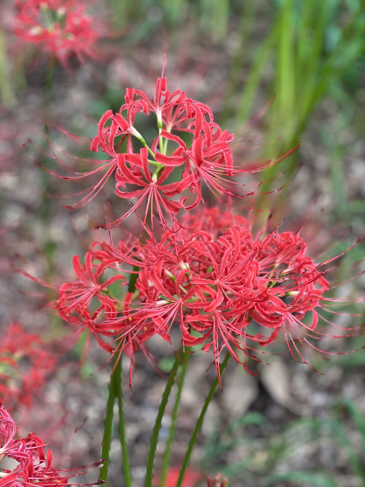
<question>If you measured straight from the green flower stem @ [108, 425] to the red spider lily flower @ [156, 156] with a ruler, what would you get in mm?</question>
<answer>228 millimeters</answer>
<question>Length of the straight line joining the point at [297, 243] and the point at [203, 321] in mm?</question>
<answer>112 millimeters</answer>
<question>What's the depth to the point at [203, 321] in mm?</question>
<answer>528 millimeters</answer>
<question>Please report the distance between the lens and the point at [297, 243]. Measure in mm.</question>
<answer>579 millimeters</answer>
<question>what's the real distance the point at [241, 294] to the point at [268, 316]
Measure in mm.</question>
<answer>30 millimeters</answer>
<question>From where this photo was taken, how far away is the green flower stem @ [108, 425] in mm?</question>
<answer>575 millimeters</answer>
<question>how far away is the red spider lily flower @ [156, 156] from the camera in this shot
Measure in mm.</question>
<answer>519 millimeters</answer>
